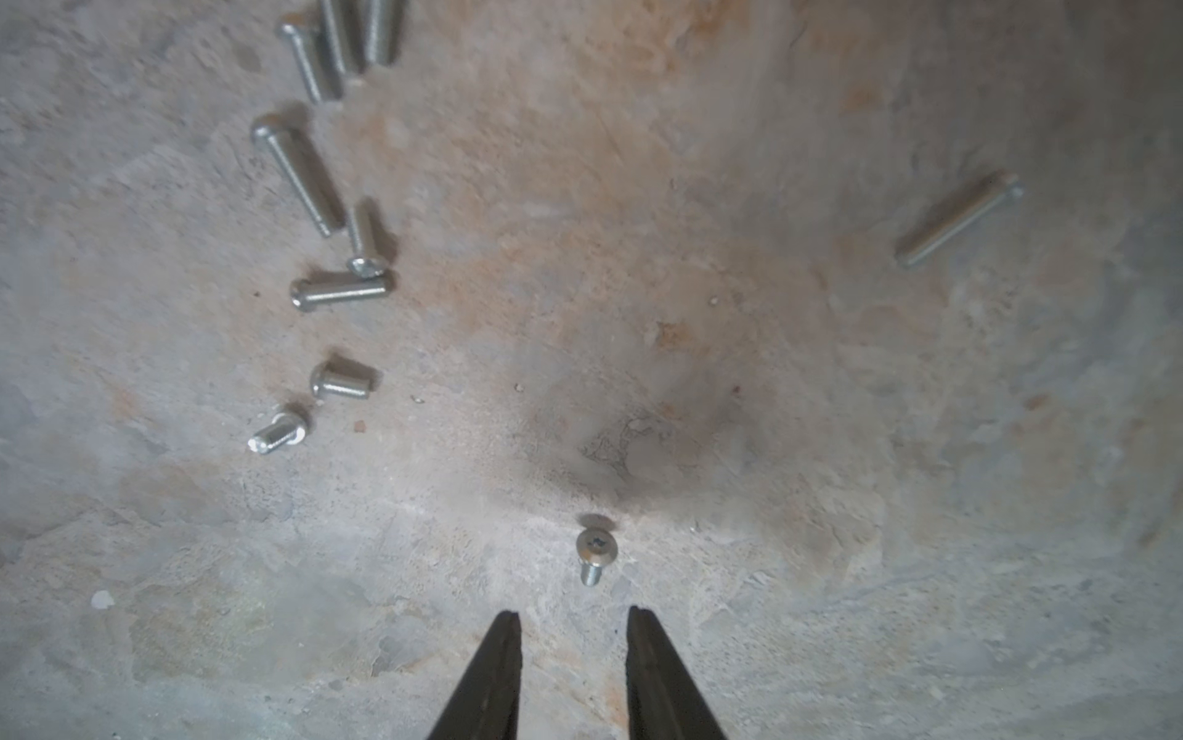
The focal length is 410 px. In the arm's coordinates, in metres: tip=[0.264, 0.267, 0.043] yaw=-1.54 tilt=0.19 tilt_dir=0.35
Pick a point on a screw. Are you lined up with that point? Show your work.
Screw: pixel (593, 543)
Spot straight below the gripper: (582, 544)
Offset right in the image: about 0.003 m
Offset up in the image: about 0.000 m
Image right, in the arm's axes = (cos(yaw), sin(yaw)) = (cos(-1.54), sin(-1.54)) = (0.031, -1.000)
Image up, in the arm's axes = (-sin(yaw), cos(yaw)) = (1.000, 0.031)
Move = offset right * image right + offset up * image up = 0.003 * (0.031, -1.000) + 0.000 * (1.000, 0.031) = (0.000, -0.003) m
Target = tip + move = (0.264, 0.267) + (0.000, -0.003) = (0.264, 0.264) m
Distance to move = sqrt(0.000^2 + (-0.003)^2) = 0.003 m
Lined up (within 0.02 m)? 0.003 < 0.02, so yes
